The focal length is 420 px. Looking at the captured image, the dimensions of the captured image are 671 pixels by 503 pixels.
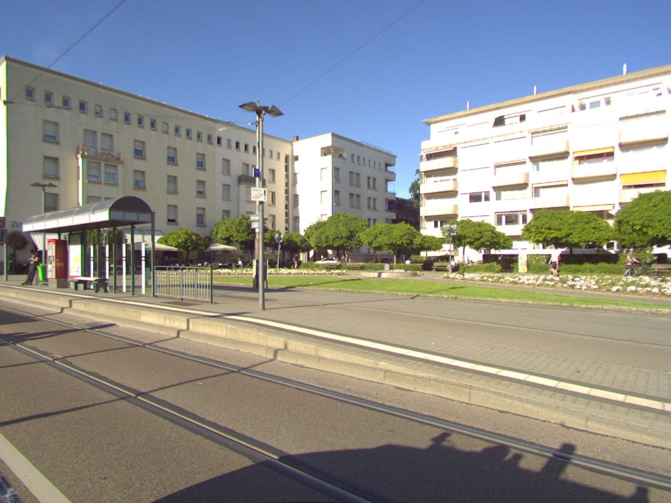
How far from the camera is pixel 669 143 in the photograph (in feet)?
133

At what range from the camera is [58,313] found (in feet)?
36.2

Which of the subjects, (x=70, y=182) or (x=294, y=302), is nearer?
(x=294, y=302)

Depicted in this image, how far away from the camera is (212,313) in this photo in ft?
29.1

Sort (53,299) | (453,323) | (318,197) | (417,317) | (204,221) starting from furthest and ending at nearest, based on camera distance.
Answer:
(318,197)
(204,221)
(53,299)
(417,317)
(453,323)

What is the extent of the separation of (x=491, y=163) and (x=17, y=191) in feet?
159

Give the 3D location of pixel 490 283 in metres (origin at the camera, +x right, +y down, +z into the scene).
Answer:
(7.27, 1.49, 20.27)

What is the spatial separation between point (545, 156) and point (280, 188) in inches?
1344

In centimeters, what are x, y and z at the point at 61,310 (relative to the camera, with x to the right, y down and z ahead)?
(-755, 159, 1104)

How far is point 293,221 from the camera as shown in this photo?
63363mm

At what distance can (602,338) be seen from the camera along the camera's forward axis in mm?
7632

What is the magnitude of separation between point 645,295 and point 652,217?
15.1 meters

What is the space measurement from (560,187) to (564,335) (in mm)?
43789

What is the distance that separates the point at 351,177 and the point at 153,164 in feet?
95.7

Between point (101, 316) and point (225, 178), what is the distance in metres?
45.7

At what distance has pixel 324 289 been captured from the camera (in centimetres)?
1892

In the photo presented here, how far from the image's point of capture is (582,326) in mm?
8959

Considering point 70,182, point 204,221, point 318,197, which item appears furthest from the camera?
point 318,197

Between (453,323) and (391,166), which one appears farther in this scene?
(391,166)

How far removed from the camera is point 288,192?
63031 mm

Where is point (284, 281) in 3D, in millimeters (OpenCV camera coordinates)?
(-2924, 1660, 23768)

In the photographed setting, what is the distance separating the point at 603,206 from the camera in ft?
142

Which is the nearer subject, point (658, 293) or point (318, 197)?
point (658, 293)
